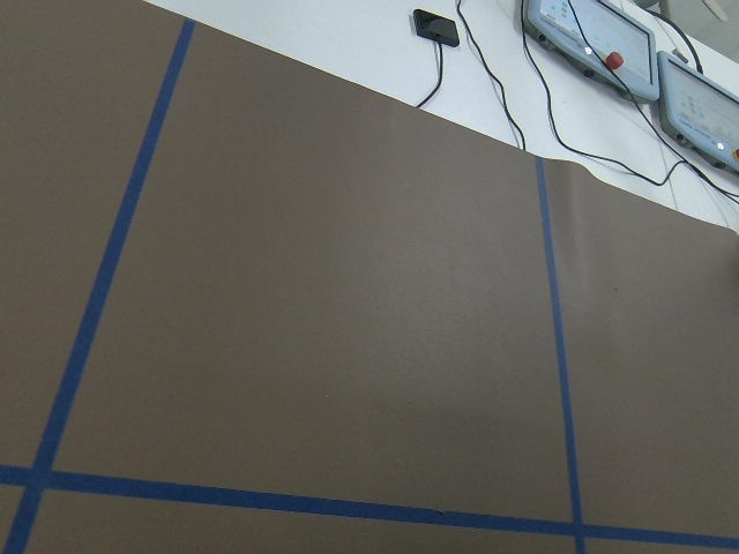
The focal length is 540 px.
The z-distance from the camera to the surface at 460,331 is 19 inches.
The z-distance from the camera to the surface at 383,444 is 16 inches.
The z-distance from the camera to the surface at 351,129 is 20 inches.
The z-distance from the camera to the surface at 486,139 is 24 inches.
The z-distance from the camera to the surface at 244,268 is 16 inches.
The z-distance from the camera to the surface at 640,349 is 22 inches.
